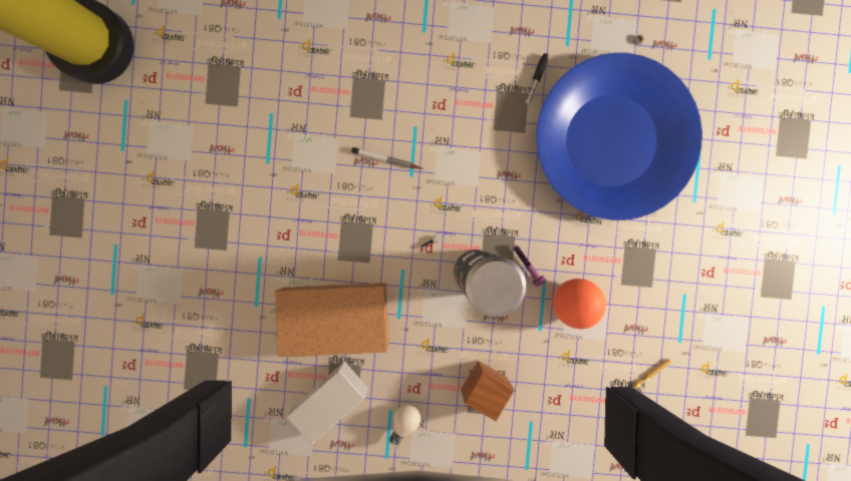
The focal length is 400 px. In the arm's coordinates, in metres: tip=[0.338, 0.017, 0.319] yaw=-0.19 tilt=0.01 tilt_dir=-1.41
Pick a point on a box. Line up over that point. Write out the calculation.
Box: pixel (331, 320)
Spot straight below the gripper: (420, 275)
Error right in the picture ≈ -0.099 m
Error up in the picture ≈ -0.048 m
Picture right, in the arm's axes = (cos(yaw), sin(yaw)) = (cos(-0.19), sin(-0.19)) = (0.982, -0.189)
Picture up, in the arm's axes = (-sin(yaw), cos(yaw)) = (0.189, 0.982)
Move = error right × picture right + error up × picture up = -0.099 × (0.982, -0.189) + (-0.048) × (0.189, 0.982) = (-0.106, -0.028) m
Target = tip + move = (0.338, 0.017) + (-0.106, -0.028) = (0.232, -0.011) m
Distance to move = √((-0.106)² + (-0.028)²) = 0.110 m
Lined up to begin with (within 0.02 m)? 0.110 ≥ 0.02, so no
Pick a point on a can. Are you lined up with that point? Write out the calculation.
Can: pixel (490, 282)
Spot straight below the gripper: (420, 275)
Error right in the picture ≈ 0.060 m
Error up in the picture ≈ 0.011 m
Picture right, in the arm's axes = (cos(yaw), sin(yaw)) = (cos(-0.19), sin(-0.19)) = (0.982, -0.189)
Picture up, in the arm's axes = (-sin(yaw), cos(yaw)) = (0.189, 0.982)
Move = error right × picture right + error up × picture up = 0.060 × (0.982, -0.189) + 0.011 × (0.189, 0.982) = (0.061, -0.001) m
Target = tip + move = (0.338, 0.017) + (0.061, -0.001) = (0.399, 0.016) m
Distance to move = √(0.061² + (-0.001)²) = 0.061 m
Lined up (within 0.02 m)? 0.061 ≥ 0.02, so no
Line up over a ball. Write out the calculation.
Ball: pixel (579, 304)
Spot straight below the gripper: (420, 275)
Error right in the picture ≈ 0.170 m
Error up in the picture ≈ -0.021 m
Picture right, in the arm's axes = (cos(yaw), sin(yaw)) = (cos(-0.19), sin(-0.19)) = (0.982, -0.189)
Picture up, in the arm's axes = (-sin(yaw), cos(yaw)) = (0.189, 0.982)
Move = error right × picture right + error up × picture up = 0.170 × (0.982, -0.189) + (-0.021) × (0.189, 0.982) = (0.163, -0.053) m
Target = tip + move = (0.338, 0.017) + (0.163, -0.053) = (0.501, -0.036) m
Distance to move = √(0.163² + (-0.053)²) = 0.171 m
Lined up to begin with (within 0.02 m)? 0.171 ≥ 0.02, so no
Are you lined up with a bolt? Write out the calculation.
Bolt: pixel (430, 242)
Spot straight below the gripper: (420, 275)
Error right in the picture ≈ 0.010 m
Error up in the picture ≈ 0.041 m
Picture right, in the arm's axes = (cos(yaw), sin(yaw)) = (cos(-0.19), sin(-0.19)) = (0.982, -0.189)
Picture up, in the arm's axes = (-sin(yaw), cos(yaw)) = (0.189, 0.982)
Move = error right × picture right + error up × picture up = 0.010 × (0.982, -0.189) + 0.041 × (0.189, 0.982) = (0.018, 0.038) m
Target = tip + move = (0.338, 0.017) + (0.018, 0.038) = (0.356, 0.055) m
Distance to move = √(0.018² + 0.038²) = 0.042 m
Lined up (within 0.02 m)? 0.042 ≥ 0.02, so no
